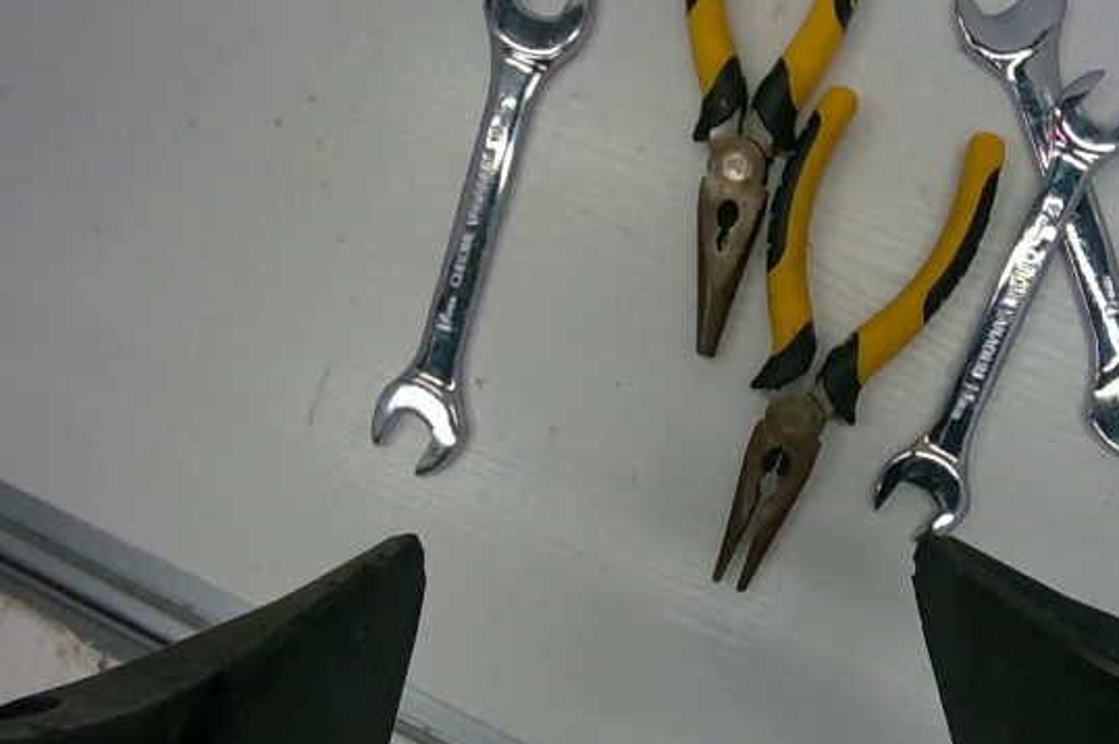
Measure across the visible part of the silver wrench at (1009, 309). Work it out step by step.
Actual span ≈ 12.2 cm
Edge pixels: (925, 490), (1096, 124)
Span in the image = sqrt((1096 - 925)^2 + (490 - 124)^2) = 404 px
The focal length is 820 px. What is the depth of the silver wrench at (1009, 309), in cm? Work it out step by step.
Depth = focal length * actual span / span in the image = 820 * 12.2 / 404 = 24.8 cm
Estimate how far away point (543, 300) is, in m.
0.283
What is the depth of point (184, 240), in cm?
30.7
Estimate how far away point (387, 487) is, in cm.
29.7
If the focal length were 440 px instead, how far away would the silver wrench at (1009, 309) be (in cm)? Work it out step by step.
Depth = focal length * actual span / span in the image = 440 * 12.2 / 404 = 13.3 cm
